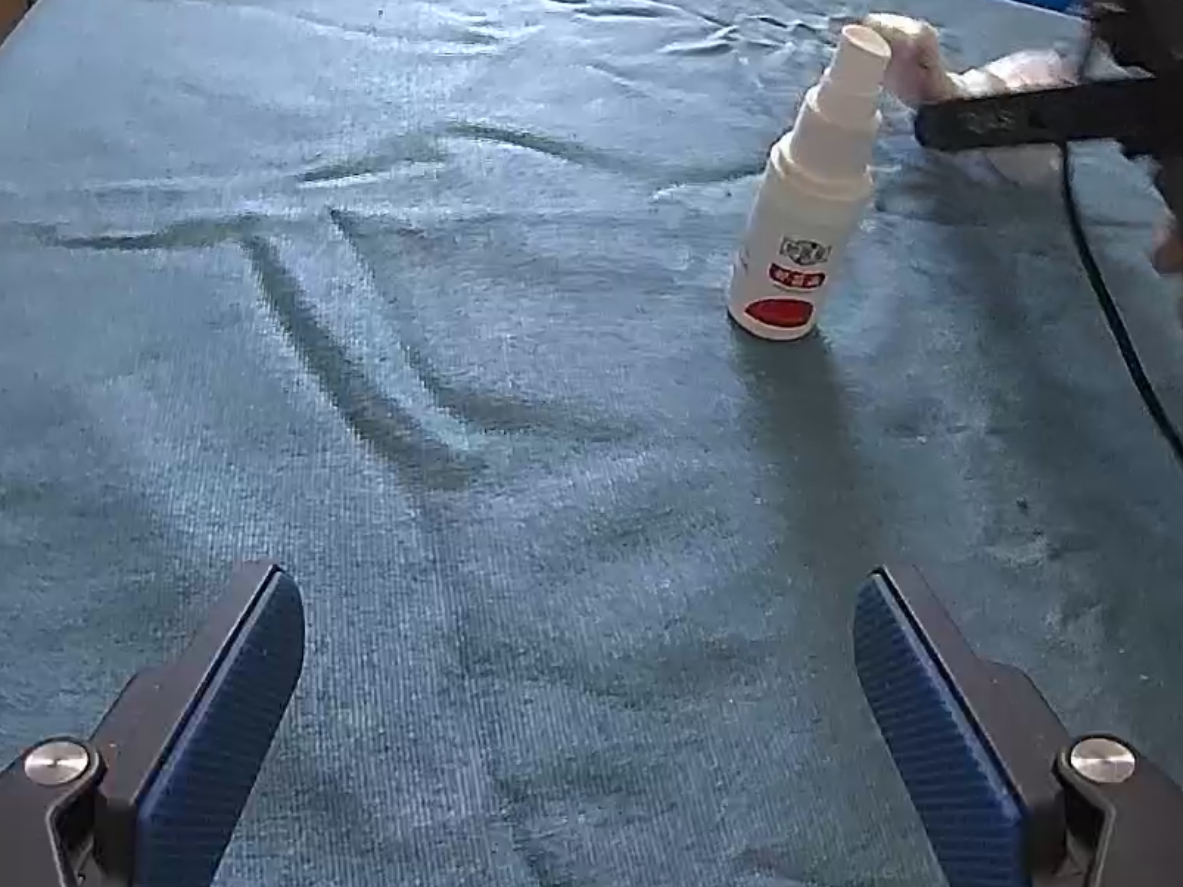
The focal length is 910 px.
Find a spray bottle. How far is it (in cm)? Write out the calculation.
Location: (809, 205)
Endpoints: (767, 156), (873, 193)
Size in the image = sqrt((873 - 767)^2 + (193 - 156)^2) = 112 px
Actual size: about 3.1 cm
Depth = focal length * actual size / size in the image = 910 * 3.1 / 112 = 25.2 cm
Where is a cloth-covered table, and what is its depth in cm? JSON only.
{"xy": [349, 388], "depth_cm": 23.9}
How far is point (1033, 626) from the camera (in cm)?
21.3
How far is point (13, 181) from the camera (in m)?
0.276
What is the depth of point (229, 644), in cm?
9.3
